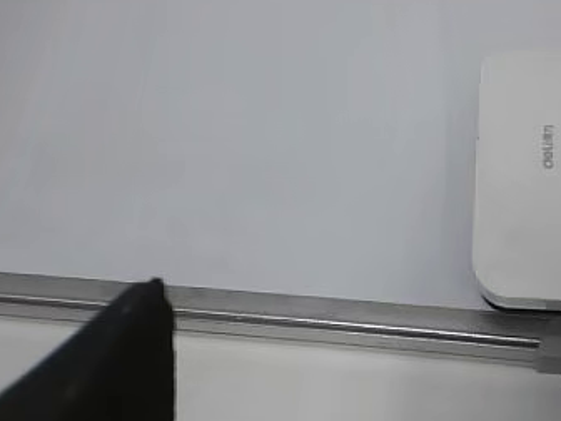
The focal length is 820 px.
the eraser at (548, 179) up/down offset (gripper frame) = 7.8 centimetres down
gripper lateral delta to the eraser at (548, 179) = 8.0 centimetres right
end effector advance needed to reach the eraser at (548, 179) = 21.1 centimetres
